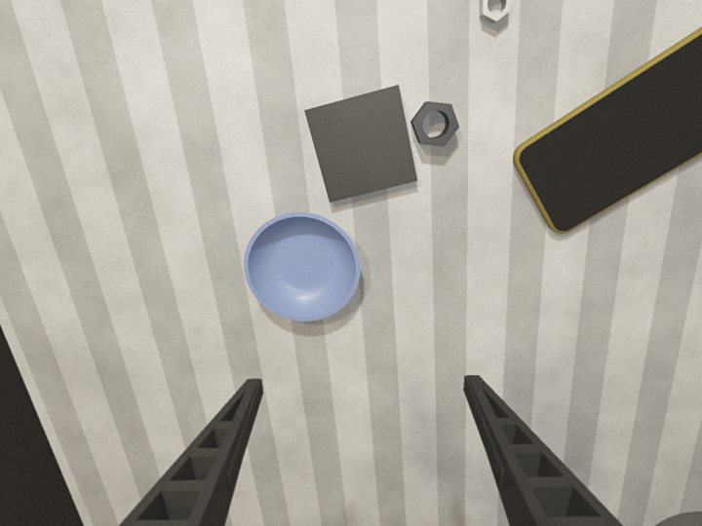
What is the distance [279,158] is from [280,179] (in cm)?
1.4

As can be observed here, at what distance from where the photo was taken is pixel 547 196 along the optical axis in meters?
0.28

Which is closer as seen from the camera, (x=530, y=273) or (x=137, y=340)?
(x=530, y=273)

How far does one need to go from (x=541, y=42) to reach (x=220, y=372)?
0.33m

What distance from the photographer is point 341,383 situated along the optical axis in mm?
341

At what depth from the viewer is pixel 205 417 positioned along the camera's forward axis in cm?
35.5

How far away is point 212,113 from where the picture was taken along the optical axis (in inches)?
10.71

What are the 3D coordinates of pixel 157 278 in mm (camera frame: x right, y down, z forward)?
(-146, 11, 312)

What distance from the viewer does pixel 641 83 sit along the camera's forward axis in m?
0.25

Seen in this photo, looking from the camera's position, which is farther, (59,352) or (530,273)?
(59,352)

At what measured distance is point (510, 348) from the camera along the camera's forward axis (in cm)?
32.7

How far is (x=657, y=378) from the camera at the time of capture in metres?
0.34

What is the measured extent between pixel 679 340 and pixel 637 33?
0.744ft

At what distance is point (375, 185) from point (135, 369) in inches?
9.71

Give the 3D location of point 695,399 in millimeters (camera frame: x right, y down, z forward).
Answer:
(283, 112, 341)

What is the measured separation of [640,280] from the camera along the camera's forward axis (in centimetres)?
30.6
